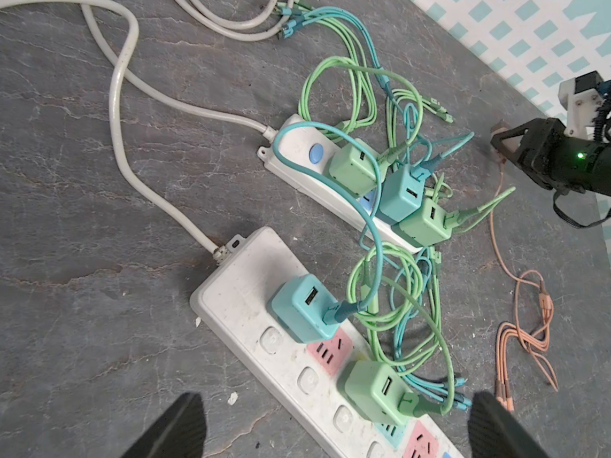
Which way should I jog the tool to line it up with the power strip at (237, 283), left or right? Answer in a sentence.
Relative to the gripper, the power strip at (237, 283) is on the left.
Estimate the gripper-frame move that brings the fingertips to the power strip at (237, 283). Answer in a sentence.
The hand-frame displacement from the fingertips to the power strip at (237, 283) is 0.068 metres left, 0.074 metres down and 0.151 metres forward.
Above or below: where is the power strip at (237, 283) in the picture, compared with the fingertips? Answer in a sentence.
In the picture, the power strip at (237, 283) is above the fingertips.
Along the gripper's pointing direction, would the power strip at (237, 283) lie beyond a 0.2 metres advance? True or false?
False
